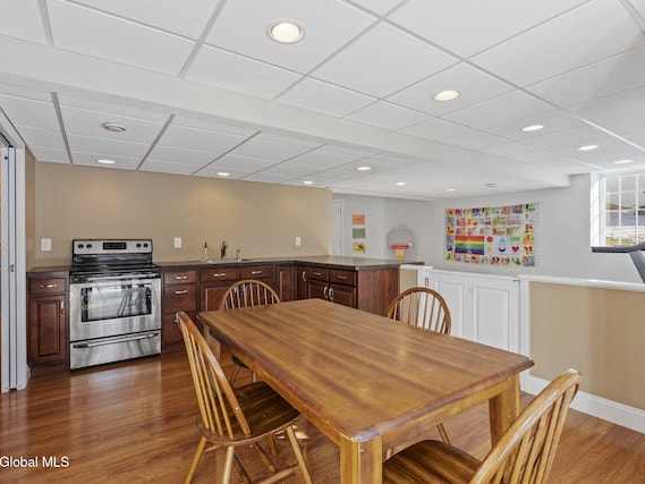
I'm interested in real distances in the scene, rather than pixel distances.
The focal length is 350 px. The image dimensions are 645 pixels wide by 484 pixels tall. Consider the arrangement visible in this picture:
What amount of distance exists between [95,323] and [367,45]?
11.0 ft

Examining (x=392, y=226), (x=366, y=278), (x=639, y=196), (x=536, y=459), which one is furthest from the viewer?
(x=392, y=226)

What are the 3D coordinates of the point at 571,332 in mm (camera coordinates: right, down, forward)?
(1810, 660, 2564)

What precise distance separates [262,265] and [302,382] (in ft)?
10.8

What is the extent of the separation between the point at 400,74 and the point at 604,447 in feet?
8.04

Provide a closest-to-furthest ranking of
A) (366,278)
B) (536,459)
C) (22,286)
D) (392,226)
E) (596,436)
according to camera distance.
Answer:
(536,459)
(596,436)
(22,286)
(366,278)
(392,226)

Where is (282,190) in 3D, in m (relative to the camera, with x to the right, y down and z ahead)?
(-0.61, -0.78, 5.31)

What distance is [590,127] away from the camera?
2971 millimetres

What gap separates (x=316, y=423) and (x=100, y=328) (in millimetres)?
3173

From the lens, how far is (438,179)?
16.6ft

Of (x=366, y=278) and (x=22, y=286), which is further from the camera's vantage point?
(x=366, y=278)

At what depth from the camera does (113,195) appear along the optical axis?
13.2 ft

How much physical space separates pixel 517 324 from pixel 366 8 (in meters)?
2.58

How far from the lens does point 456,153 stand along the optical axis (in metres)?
3.61

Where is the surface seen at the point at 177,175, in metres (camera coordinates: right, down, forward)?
(-1.85, -0.85, 4.40)

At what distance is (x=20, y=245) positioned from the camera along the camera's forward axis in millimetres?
2713

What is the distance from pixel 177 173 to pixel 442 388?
4155 millimetres

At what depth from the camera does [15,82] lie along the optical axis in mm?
1681

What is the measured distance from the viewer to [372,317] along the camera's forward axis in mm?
2002

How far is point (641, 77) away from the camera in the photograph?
2057mm

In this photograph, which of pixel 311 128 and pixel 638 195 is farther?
pixel 638 195

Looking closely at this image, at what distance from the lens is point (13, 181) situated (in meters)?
2.69

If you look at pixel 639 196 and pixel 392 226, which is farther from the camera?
pixel 392 226
